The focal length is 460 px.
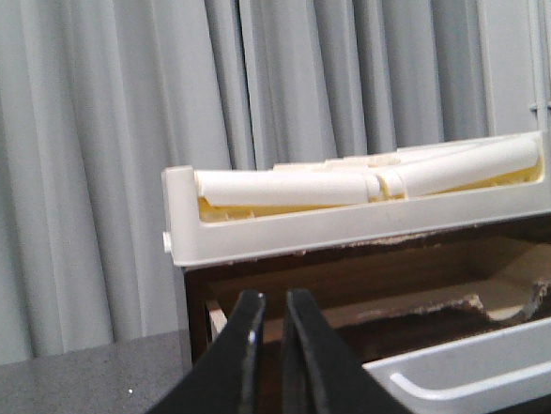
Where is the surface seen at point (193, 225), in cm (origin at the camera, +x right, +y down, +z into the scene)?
(-5.7, 1.3, 32.4)

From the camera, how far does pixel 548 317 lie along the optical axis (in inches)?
10.50

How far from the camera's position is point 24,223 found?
0.776 metres

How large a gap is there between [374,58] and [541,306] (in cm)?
78.4

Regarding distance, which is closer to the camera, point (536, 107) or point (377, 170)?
point (377, 170)

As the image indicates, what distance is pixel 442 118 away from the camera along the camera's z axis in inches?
41.07

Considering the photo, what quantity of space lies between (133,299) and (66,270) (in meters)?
0.126

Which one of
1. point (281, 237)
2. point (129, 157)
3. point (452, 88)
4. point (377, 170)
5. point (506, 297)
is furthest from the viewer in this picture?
point (452, 88)

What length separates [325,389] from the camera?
0.073m

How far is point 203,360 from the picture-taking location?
81mm

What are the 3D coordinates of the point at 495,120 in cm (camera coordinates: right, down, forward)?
(51.8, -20.4, 109.7)

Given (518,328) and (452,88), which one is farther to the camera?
(452,88)

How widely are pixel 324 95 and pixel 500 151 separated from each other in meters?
0.548

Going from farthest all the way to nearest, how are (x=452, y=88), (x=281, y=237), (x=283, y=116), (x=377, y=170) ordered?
(x=452, y=88), (x=283, y=116), (x=377, y=170), (x=281, y=237)

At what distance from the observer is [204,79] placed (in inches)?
32.65

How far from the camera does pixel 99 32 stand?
775 millimetres

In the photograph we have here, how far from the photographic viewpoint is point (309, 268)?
0.345 m

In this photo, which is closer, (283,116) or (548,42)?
(283,116)

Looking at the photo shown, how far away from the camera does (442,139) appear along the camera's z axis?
102.4 centimetres

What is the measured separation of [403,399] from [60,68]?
2.459 feet

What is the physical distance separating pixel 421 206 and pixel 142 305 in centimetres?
60.8

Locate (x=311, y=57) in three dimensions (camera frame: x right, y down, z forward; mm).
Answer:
(69, -287, 882)

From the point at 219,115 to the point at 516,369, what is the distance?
0.682 m
